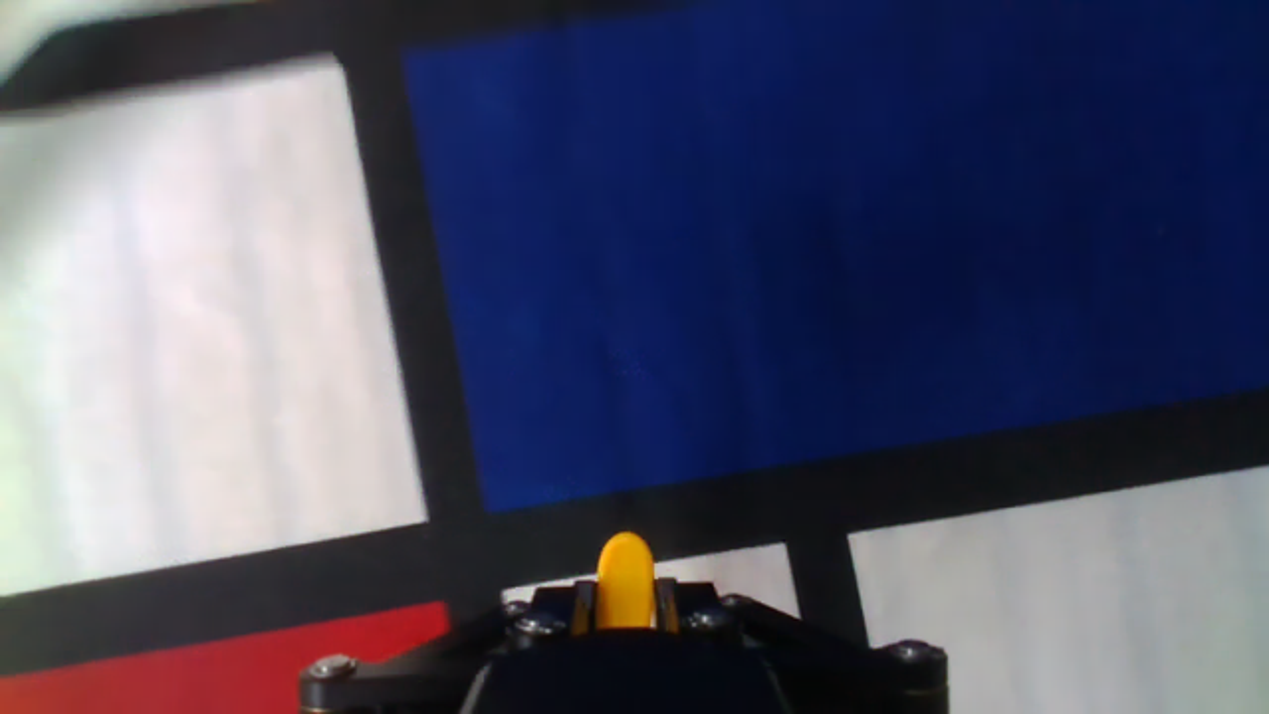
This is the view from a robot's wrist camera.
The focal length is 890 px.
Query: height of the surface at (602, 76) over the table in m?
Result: 0.000
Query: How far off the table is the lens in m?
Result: 0.309
